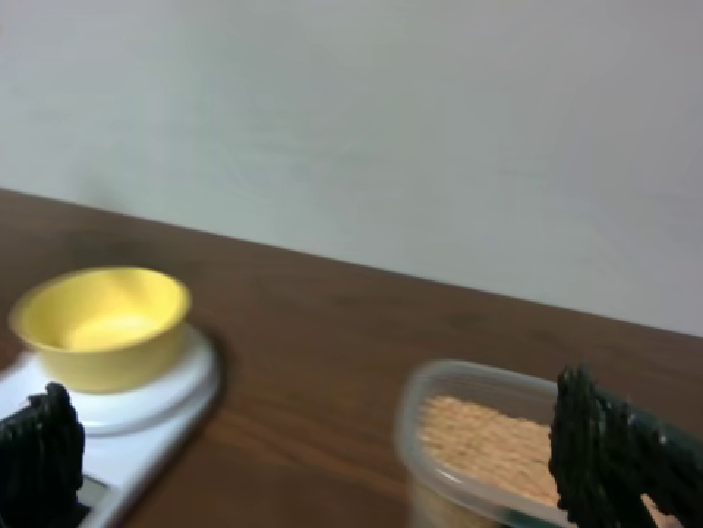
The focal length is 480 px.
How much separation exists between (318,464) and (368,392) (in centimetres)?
9.1

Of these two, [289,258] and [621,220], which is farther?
[289,258]

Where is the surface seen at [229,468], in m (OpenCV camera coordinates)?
(-0.085, 0.142, 0.324)

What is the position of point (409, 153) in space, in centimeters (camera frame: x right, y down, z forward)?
(6.9, -13.5, 58.9)

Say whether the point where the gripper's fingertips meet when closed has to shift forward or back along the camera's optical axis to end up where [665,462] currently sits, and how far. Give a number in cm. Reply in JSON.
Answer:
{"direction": "back", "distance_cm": 2.6}

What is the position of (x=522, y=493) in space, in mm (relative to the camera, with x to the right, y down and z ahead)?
(94, 127, 273)

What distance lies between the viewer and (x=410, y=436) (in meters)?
0.281

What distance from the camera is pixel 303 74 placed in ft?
1.893

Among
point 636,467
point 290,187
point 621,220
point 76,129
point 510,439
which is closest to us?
point 636,467

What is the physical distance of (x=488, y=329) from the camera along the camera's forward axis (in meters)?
0.530

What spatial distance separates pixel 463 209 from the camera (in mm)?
600

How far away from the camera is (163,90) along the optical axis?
0.625 meters

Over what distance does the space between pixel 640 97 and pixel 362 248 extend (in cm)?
34.8

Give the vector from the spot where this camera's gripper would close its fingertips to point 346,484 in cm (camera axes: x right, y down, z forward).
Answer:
(0.5, 11.7, 23.2)

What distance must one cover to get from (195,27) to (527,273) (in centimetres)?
51.9

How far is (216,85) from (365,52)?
200mm

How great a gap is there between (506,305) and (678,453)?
1.741ft

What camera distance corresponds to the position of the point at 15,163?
0.734 metres

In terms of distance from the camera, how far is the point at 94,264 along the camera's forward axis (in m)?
0.574

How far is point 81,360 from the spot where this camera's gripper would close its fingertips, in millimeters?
255

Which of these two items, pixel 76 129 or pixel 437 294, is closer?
pixel 437 294

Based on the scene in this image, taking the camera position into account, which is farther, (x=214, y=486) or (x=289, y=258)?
(x=289, y=258)

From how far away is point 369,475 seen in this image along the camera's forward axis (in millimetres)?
335

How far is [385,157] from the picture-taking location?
598 mm

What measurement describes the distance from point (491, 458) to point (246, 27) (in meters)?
0.533

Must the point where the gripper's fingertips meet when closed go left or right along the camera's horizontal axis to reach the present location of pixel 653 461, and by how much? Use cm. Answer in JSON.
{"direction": "right", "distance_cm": 5.2}

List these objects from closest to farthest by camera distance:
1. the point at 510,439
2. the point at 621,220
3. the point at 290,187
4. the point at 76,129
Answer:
the point at 510,439 < the point at 621,220 < the point at 290,187 < the point at 76,129
